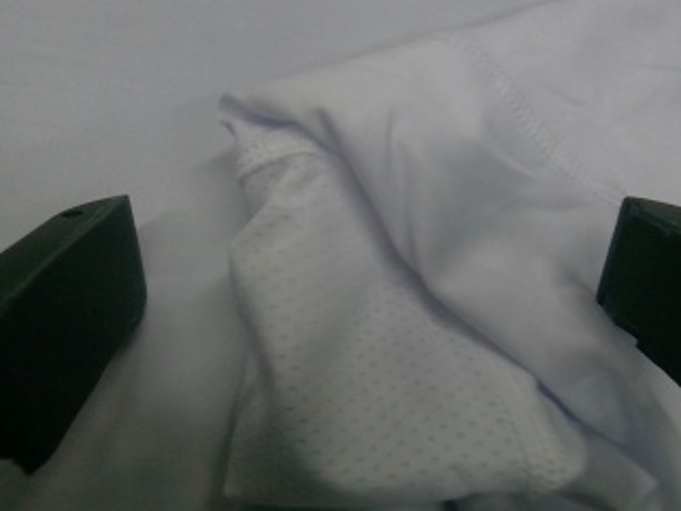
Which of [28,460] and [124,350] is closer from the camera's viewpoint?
[28,460]

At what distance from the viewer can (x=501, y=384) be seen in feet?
0.25

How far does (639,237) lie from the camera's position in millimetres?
78

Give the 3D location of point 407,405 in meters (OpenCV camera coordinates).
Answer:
(0.011, 0.024, 0.073)

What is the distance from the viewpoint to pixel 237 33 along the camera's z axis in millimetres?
107

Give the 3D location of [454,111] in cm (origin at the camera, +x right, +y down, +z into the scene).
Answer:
(2.1, -2.7, 8.5)

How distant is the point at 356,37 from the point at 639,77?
0.245 feet

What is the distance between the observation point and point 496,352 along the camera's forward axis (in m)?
0.08

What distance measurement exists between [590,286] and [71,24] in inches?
4.77

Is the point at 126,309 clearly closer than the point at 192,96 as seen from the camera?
Yes

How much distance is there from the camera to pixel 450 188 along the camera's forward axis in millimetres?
82

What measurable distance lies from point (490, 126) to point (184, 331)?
71 millimetres

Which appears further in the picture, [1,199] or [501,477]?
[1,199]

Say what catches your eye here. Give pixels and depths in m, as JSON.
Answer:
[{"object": "white fabric", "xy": [403, 320], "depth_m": 0.078}]

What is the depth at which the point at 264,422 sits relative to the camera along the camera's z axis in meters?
0.07

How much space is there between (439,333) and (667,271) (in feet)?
0.12

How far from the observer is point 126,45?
0.335ft

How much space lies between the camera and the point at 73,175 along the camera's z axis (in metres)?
0.09
